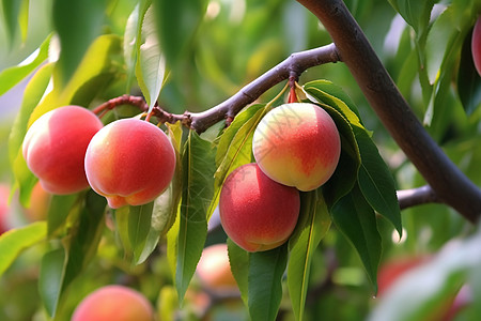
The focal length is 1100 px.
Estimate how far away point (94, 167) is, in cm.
83.1
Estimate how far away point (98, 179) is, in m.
0.829
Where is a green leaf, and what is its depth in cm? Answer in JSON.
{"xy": [192, 208], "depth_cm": 86.7}
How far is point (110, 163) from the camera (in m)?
0.823
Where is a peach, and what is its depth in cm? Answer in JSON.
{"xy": [129, 163], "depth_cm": 82.7}
